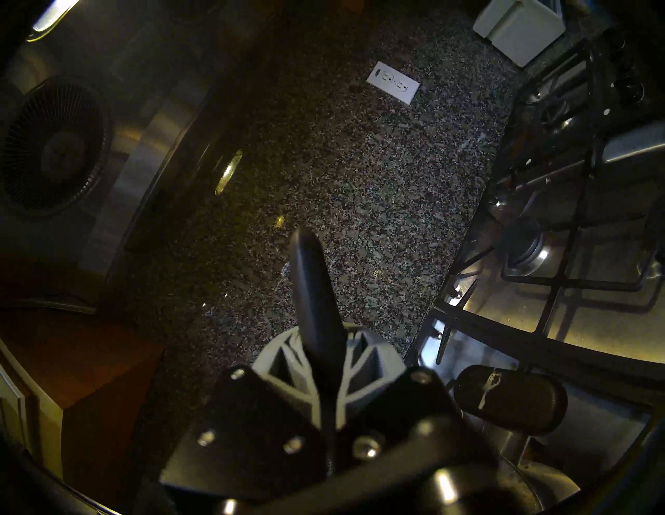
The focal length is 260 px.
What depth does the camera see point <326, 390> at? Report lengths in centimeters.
About 9.4cm.
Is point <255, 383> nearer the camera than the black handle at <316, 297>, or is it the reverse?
Point <255, 383>.
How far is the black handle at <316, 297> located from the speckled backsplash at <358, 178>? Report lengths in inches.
About 18.4in.
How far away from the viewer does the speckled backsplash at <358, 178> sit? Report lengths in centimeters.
About 53.2cm.
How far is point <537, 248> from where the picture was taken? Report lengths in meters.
About 0.311m.
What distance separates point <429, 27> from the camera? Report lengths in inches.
About 22.1in.
